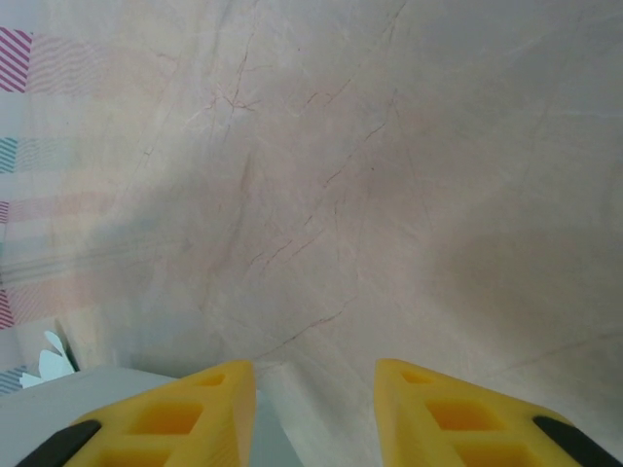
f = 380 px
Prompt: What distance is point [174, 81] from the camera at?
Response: 18.3 centimeters

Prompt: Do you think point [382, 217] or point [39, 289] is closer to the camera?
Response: Point [382, 217]

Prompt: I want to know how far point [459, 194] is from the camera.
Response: 9.8 centimeters

